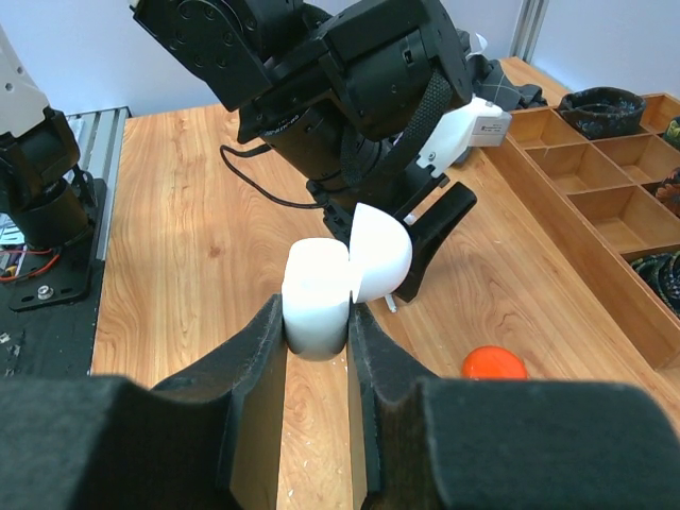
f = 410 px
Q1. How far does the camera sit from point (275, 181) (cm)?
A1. 52.9

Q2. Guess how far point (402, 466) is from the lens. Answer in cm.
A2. 4.9

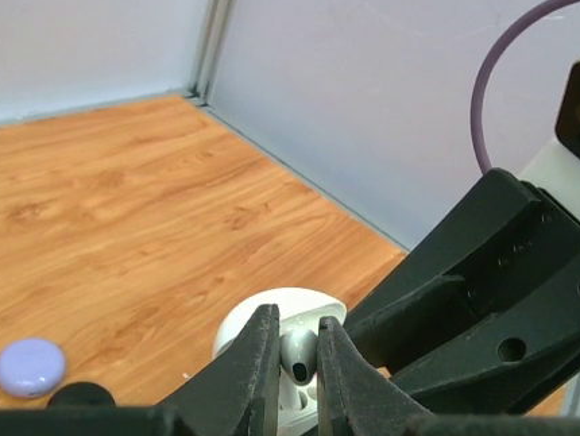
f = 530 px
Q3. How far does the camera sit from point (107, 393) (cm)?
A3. 39.2

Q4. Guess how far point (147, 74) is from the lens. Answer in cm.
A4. 85.6

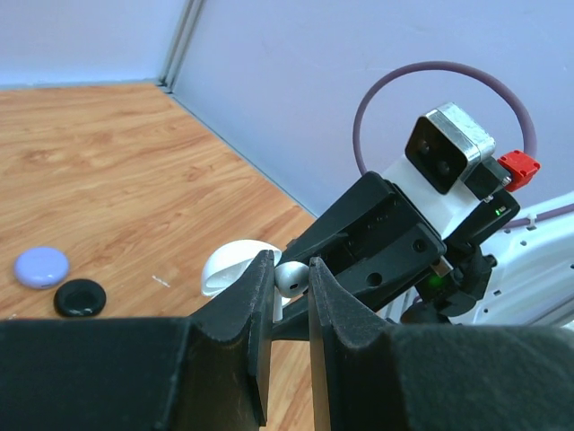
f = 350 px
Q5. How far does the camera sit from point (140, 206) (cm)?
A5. 52.7

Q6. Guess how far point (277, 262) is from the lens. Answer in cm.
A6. 20.0

